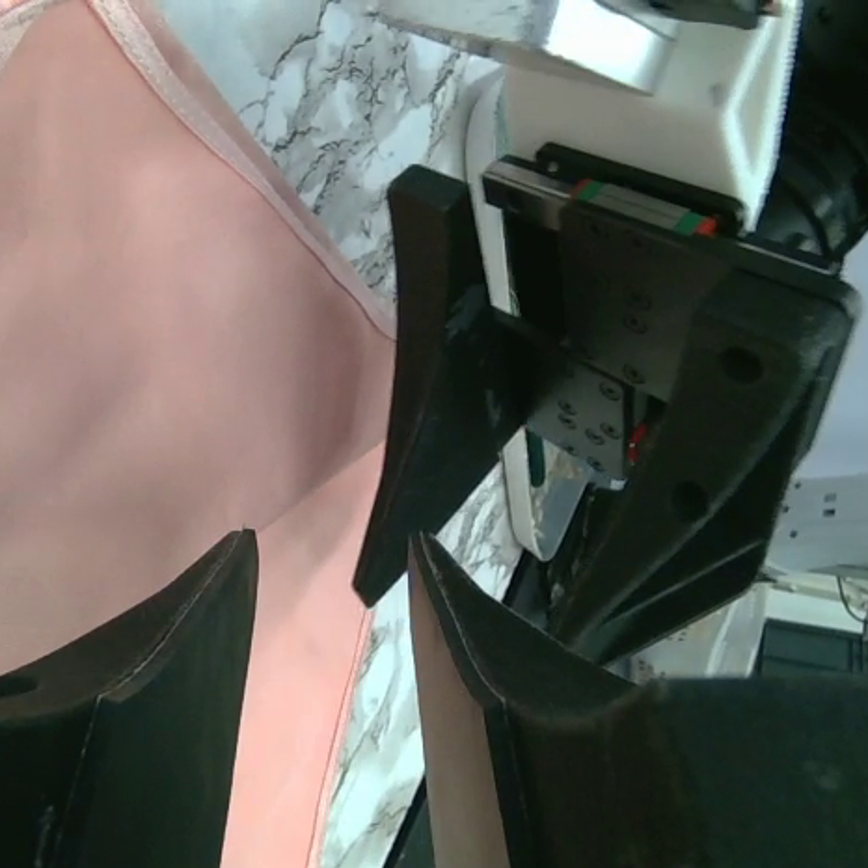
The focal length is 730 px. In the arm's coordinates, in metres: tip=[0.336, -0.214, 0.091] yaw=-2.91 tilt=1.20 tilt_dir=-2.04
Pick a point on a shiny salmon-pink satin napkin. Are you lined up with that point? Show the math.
Shiny salmon-pink satin napkin: at (71, 345)
Where the gripper would land if lowered straight down: (94, 518)
Error right in the image: about -0.006 m
Error up in the image: about 0.044 m
Image right, in the arm's axes = (cos(yaw), sin(yaw)) = (cos(-2.91), sin(-2.91)) = (-0.973, -0.230)
Image up, in the arm's axes = (-sin(yaw), cos(yaw)) = (0.230, -0.973)
Move = error right * image right + error up * image up = -0.006 * (-0.973, -0.230) + 0.044 * (0.230, -0.973) = (0.016, -0.041) m
New position = tip + move = (0.336, -0.214) + (0.016, -0.041) = (0.352, -0.255) m
Length of the move = sqrt(0.016^2 + (-0.041)^2) = 0.044 m
Lined up (within 0.02 m)? 0.044 >= 0.02, so no
